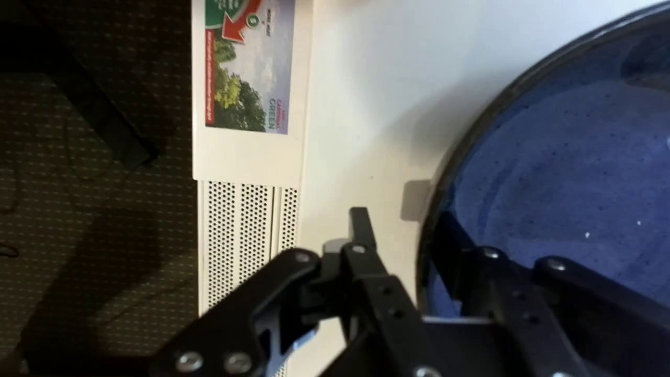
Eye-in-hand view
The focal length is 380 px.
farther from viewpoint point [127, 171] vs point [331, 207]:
point [127, 171]
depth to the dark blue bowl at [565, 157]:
17 centimetres
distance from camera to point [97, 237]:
106 centimetres
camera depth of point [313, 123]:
18 centimetres
